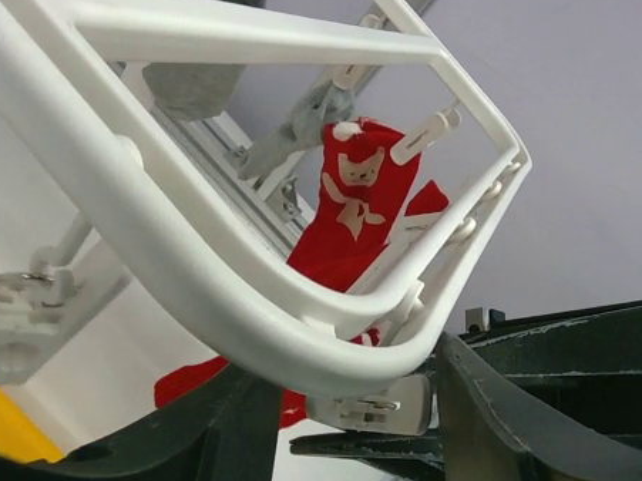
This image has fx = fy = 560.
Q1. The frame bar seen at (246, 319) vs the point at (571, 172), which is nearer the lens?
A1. the frame bar seen at (246, 319)

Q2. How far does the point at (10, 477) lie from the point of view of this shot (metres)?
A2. 0.041 meters

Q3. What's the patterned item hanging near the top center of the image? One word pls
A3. Sock

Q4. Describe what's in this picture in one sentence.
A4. A dark gripper is up against a white plastic hanging rack with red and grey socks clipped to it, in front of a pale wall.

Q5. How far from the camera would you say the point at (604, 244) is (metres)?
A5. 0.684 meters

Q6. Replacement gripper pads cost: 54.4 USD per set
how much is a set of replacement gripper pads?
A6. 54.4 USD per set

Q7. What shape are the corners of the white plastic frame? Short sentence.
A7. The frame's corners are rounded.

